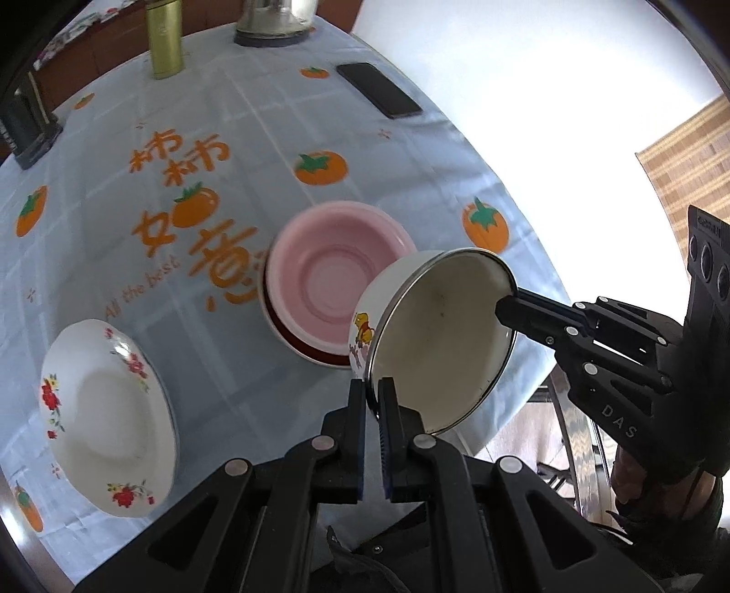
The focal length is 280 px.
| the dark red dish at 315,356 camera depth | 18.9 centimeters |
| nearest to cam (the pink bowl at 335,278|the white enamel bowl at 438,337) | the white enamel bowl |
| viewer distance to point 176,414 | 19.7 centimeters |
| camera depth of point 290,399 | 23.2 centimeters |
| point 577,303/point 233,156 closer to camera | point 577,303 |
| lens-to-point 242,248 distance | 24.5 centimeters |
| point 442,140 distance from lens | 36.0 centimeters |
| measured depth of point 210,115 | 26.0 centimeters |
